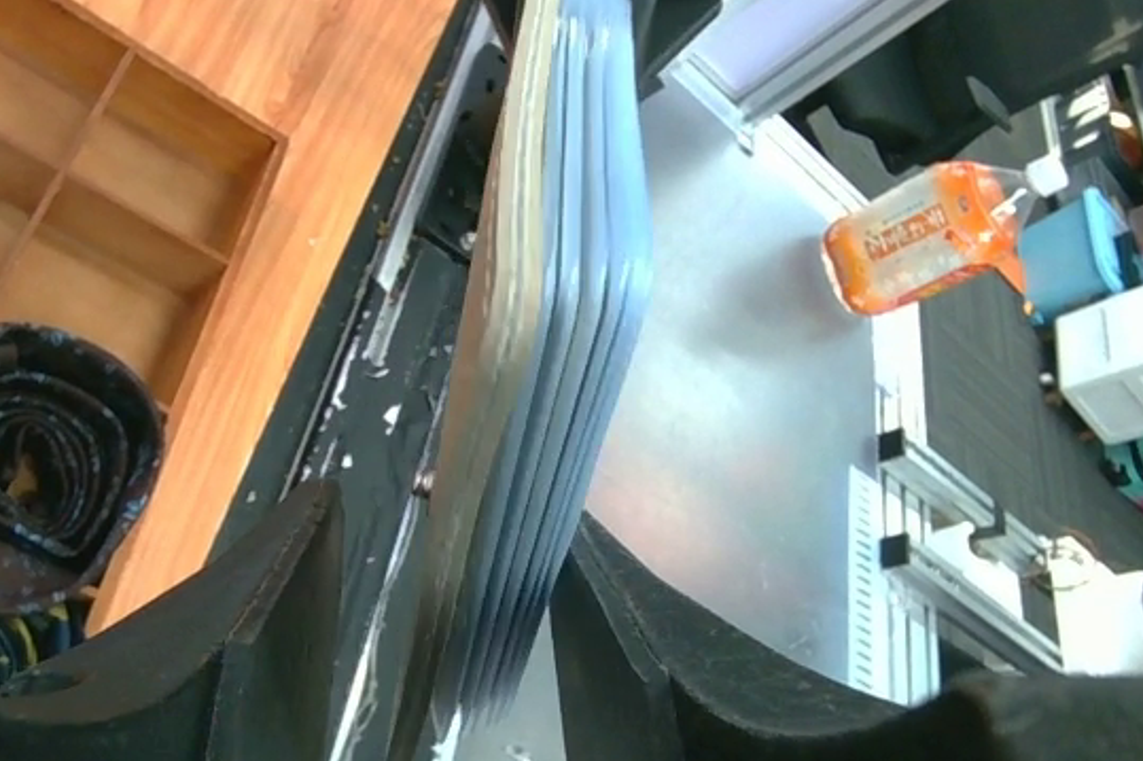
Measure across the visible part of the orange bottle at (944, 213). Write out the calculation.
True size: about 10.6 cm
Opposite edges: (937, 166), (956, 283)
Apparent size = sqrt((956 - 937)^2 + (283 - 166)^2) = 119 px
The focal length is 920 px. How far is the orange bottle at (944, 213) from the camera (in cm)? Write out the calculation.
Distance = focal length * true size / apparent size = 920 * 10.6 / 119 = 81.9 cm
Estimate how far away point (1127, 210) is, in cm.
412.8
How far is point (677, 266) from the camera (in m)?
0.744
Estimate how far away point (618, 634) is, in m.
0.091
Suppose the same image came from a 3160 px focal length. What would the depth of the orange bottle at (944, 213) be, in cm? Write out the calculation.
Distance = focal length * true size / apparent size = 3160 * 10.6 / 119 = 281.5 cm
